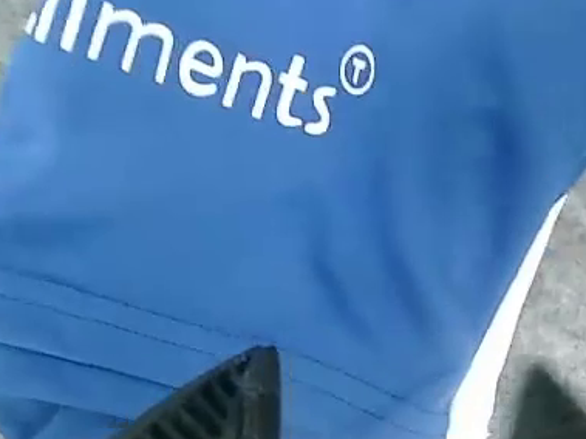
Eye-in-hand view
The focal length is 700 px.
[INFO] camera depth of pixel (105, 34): 18.0 cm
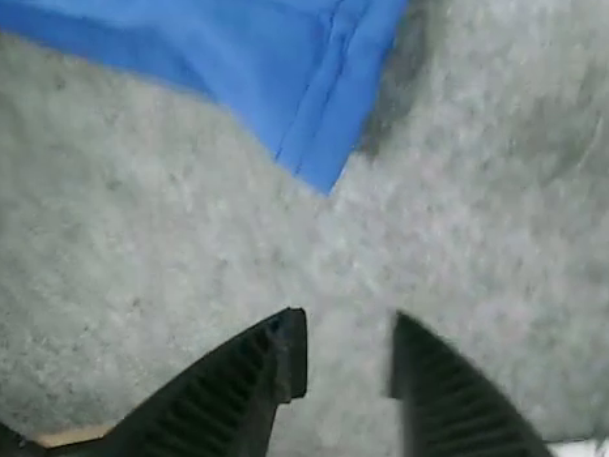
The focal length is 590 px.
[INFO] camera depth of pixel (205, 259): 22.2 cm
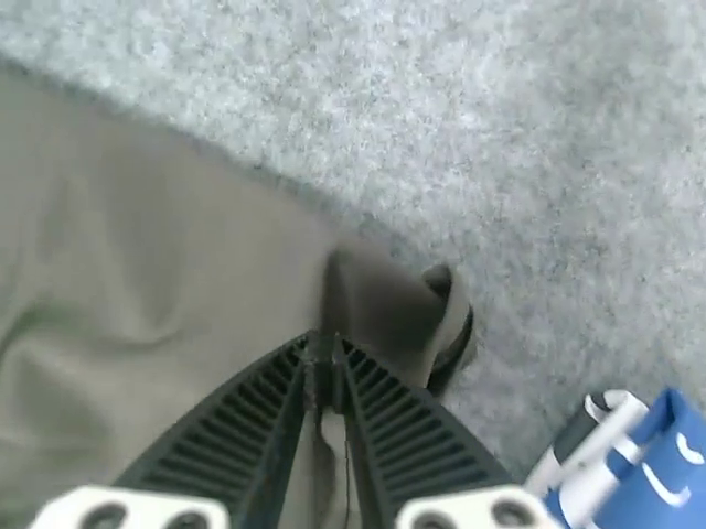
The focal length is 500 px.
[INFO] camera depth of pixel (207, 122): 15.4 cm
